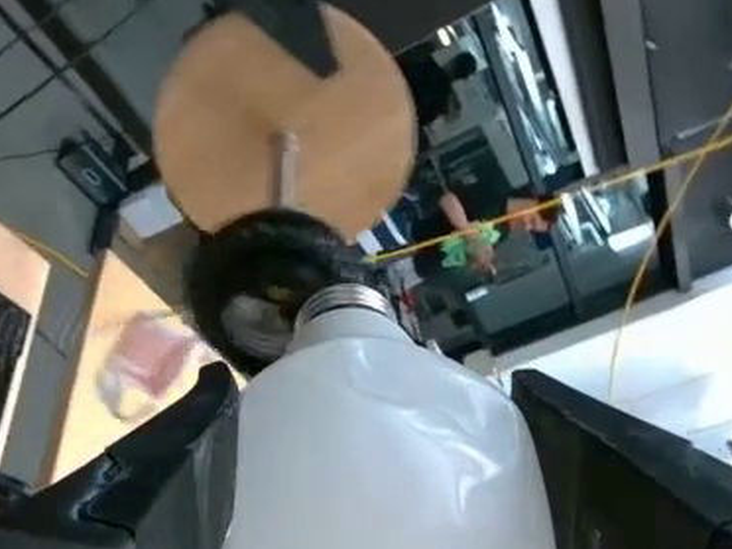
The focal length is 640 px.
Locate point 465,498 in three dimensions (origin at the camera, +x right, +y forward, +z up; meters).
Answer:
(0.014, 0.092, -0.032)

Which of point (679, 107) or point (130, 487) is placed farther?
point (679, 107)

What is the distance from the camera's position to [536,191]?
401.8cm

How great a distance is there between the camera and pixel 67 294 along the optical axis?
81.04 inches

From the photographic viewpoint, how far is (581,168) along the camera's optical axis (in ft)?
13.03

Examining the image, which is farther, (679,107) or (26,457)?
(679,107)

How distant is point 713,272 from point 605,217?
104.1cm

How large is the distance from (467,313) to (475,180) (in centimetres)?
133.1

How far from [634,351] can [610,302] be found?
0.44 metres

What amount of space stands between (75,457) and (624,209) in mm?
4180

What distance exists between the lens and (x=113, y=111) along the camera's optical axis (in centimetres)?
81.8

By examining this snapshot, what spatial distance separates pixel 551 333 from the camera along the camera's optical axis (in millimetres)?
5136

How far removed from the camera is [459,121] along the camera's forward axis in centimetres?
371.7

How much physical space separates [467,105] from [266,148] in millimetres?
3500

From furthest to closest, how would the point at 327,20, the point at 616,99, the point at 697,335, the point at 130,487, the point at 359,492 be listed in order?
the point at 697,335
the point at 616,99
the point at 327,20
the point at 359,492
the point at 130,487

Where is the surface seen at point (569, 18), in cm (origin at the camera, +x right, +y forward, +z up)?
(104.3, 340.6, 132.0)

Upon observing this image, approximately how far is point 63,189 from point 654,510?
2504 mm

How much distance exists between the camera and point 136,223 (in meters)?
2.57

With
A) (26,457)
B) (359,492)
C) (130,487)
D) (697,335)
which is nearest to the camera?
(130,487)

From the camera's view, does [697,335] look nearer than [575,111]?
No

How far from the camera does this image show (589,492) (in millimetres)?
81

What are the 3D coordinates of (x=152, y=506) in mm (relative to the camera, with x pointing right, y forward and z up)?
(-22, 63, -24)

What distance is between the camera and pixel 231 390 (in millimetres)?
96
